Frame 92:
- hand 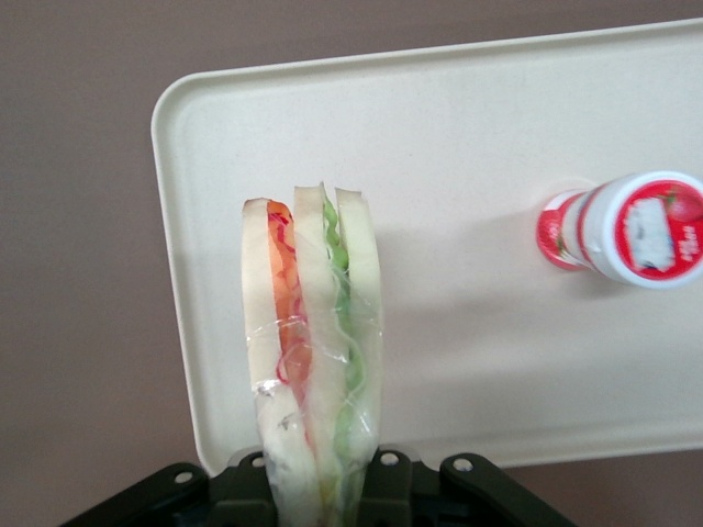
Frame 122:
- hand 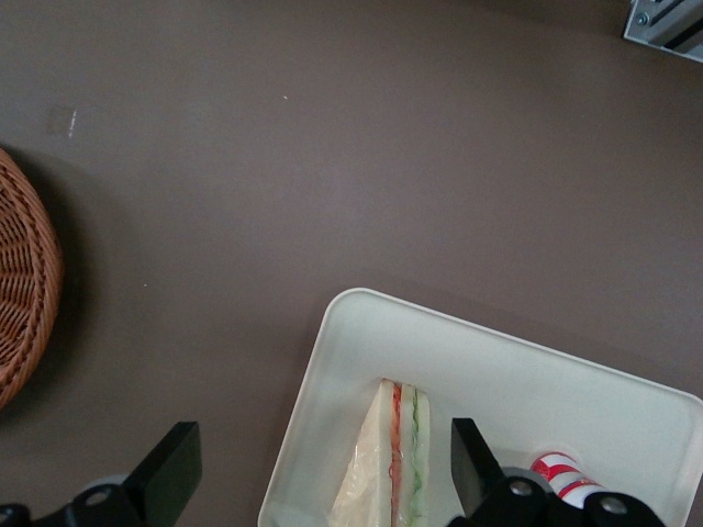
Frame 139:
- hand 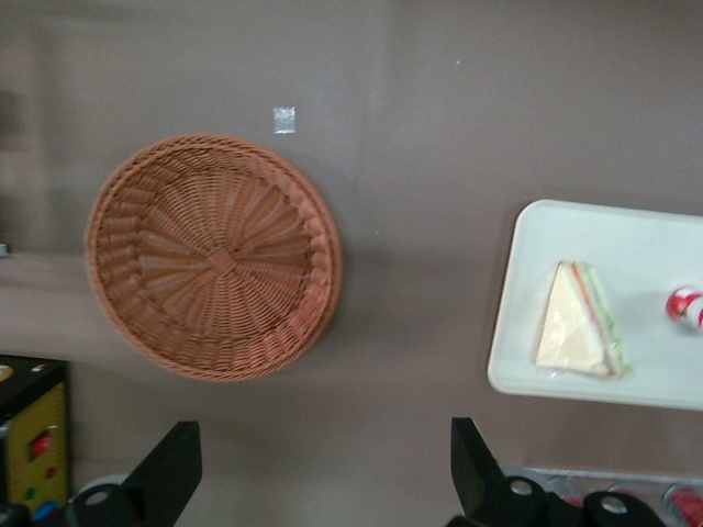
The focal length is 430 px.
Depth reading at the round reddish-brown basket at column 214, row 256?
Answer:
534 mm
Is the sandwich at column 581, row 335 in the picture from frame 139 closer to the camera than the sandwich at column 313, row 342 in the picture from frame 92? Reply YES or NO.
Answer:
NO
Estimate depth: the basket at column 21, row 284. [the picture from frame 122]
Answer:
391 mm
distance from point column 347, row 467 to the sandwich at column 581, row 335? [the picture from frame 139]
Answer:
369 mm
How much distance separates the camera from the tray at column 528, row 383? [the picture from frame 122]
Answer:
401 mm
